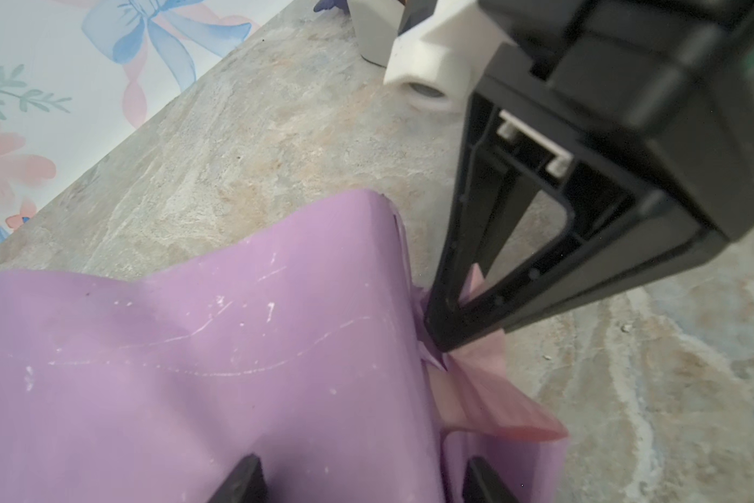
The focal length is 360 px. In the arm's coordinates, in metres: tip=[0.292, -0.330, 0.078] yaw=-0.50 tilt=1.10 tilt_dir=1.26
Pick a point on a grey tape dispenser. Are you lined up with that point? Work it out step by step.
Grey tape dispenser: at (374, 19)
Spot straight below the gripper: (364, 477)
Error right in the image ~ 0.001 m
Error up in the image ~ 0.297 m
Image right, in the arm's axes = (cos(yaw), sin(yaw)) = (cos(-0.50), sin(-0.50)) = (0.878, -0.479)
Image up, in the arm's axes = (-sin(yaw), cos(yaw)) = (0.479, 0.878)
Move = error right * image right + error up * image up = 0.001 * (0.878, -0.479) + 0.297 * (0.479, 0.878) = (0.143, 0.260) m
Target = tip + move = (0.292, -0.330) + (0.143, 0.260) = (0.435, -0.070) m
Length of the move = sqrt(0.143**2 + 0.260**2) = 0.297 m
Lined up (within 0.02 m)? 0.297 >= 0.02, so no
